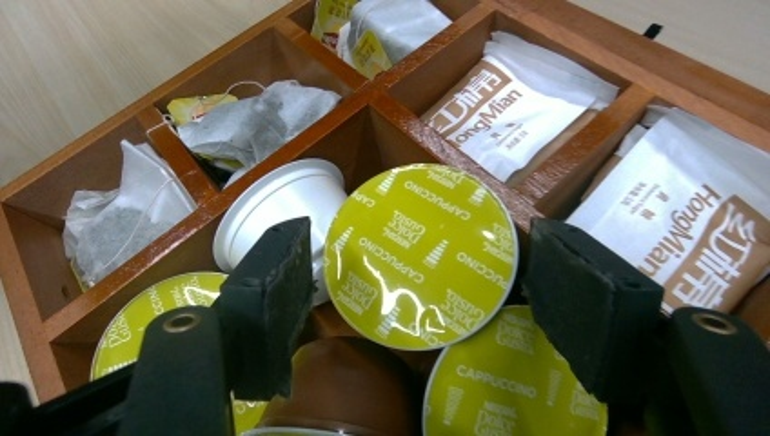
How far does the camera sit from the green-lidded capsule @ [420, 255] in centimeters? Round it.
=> about 11 cm
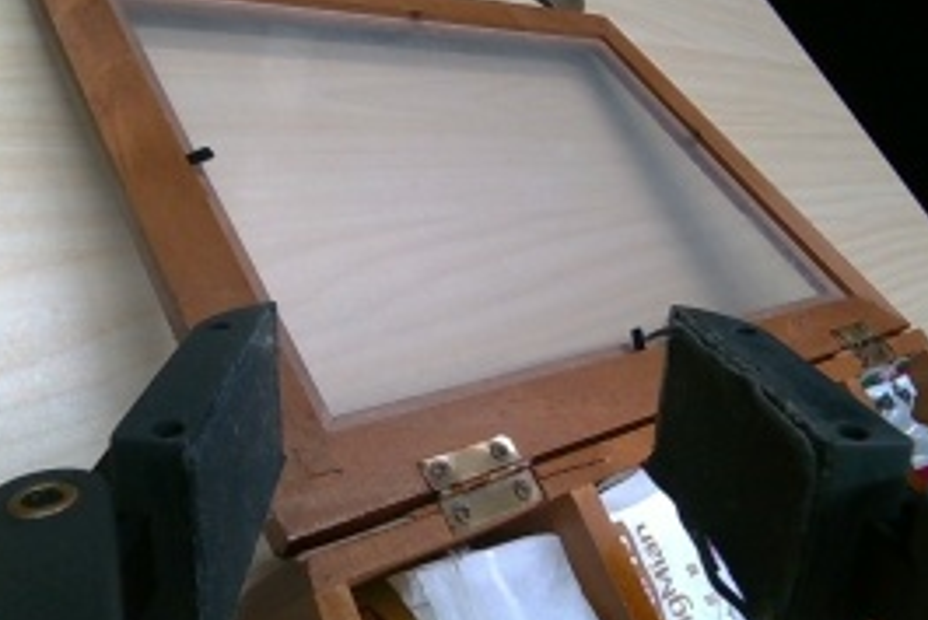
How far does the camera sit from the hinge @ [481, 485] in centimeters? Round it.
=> about 15 cm
